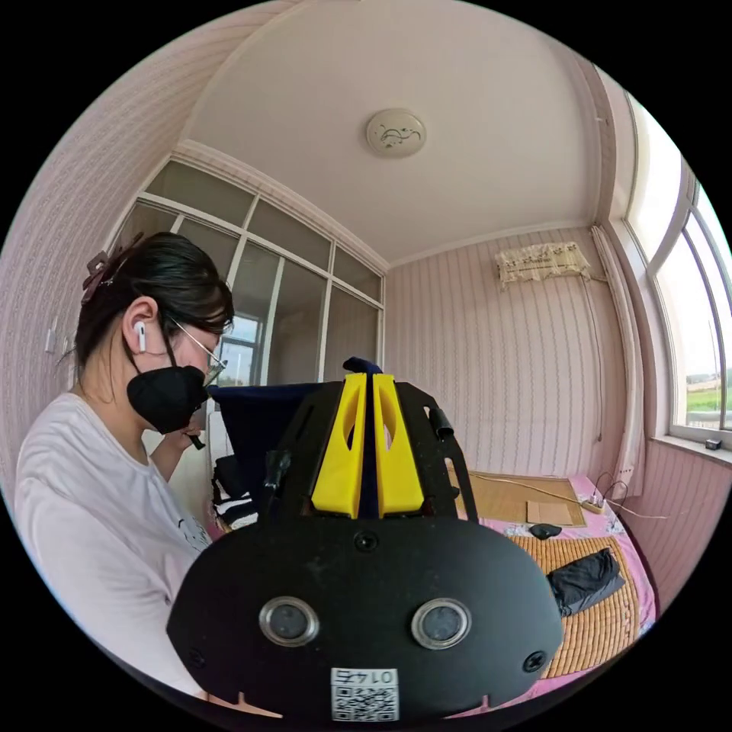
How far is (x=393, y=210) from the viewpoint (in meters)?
1.805

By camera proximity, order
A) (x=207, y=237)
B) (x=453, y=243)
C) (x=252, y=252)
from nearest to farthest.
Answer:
(x=207, y=237)
(x=252, y=252)
(x=453, y=243)

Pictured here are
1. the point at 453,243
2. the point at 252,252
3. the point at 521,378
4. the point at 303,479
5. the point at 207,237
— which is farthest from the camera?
the point at 453,243

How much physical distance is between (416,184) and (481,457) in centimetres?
270.9

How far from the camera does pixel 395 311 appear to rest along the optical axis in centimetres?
271.6

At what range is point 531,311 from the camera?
5.785ft

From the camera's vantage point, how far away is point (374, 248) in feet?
8.071

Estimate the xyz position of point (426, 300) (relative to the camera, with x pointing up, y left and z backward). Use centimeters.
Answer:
(88.5, -73.4, -248.8)

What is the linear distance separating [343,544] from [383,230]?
2669mm

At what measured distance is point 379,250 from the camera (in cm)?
249.1

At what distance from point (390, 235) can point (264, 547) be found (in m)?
2.740

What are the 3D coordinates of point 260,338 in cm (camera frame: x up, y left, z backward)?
(26.4, 82.1, -151.0)

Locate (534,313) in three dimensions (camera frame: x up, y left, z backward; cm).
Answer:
(60.2, -172.0, -173.9)

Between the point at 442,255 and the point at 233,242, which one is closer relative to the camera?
the point at 233,242

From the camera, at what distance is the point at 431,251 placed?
2458 mm

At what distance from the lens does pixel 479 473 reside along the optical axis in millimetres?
1781

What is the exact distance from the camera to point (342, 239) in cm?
209.5

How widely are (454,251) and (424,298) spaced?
0.759m

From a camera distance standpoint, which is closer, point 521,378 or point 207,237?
point 207,237

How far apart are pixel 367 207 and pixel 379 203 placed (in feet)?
0.392

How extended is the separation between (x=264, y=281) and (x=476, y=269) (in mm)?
2262

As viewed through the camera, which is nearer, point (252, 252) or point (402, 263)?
point (252, 252)

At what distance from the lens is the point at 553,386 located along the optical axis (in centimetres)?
157.5
